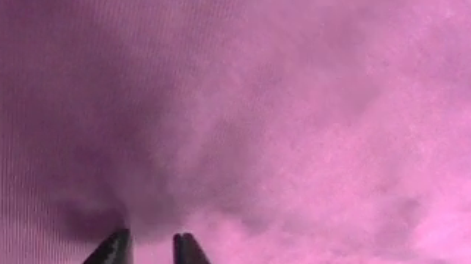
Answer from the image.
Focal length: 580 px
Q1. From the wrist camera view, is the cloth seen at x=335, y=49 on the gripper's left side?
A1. no

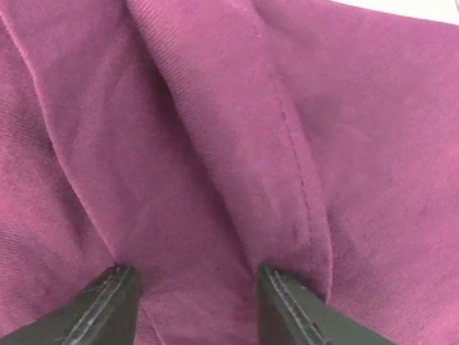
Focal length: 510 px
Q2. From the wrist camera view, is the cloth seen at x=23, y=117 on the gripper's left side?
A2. yes

